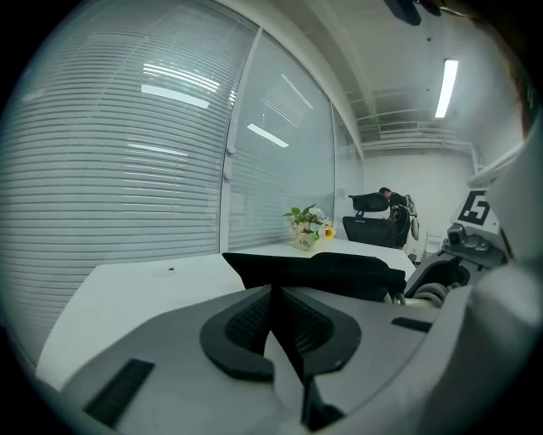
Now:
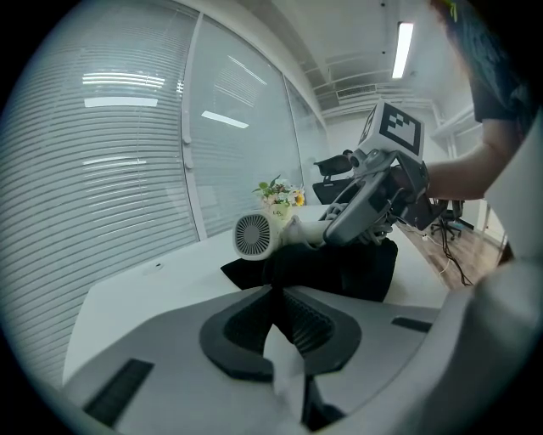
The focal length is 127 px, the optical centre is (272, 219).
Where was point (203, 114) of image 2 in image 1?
[249, 126]
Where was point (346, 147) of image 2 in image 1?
[383, 184]
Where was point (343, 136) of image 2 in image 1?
[380, 171]
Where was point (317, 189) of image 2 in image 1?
[347, 223]
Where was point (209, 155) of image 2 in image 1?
[248, 169]
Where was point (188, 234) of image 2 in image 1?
[210, 243]
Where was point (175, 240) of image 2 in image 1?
[195, 246]
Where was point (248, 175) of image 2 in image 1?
[282, 196]
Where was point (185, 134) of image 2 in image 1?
[230, 144]
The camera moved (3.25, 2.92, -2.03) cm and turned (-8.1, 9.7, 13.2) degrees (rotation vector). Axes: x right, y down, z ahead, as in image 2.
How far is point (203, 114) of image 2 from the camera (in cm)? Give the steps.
In image 1: (249, 126)
Lens distortion: too large to triangulate
Depth by eye ≈ 42.3 cm
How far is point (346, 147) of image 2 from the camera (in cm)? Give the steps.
In image 1: (383, 184)
Lens distortion: too large to triangulate
Depth by eye ≈ 263.4 cm
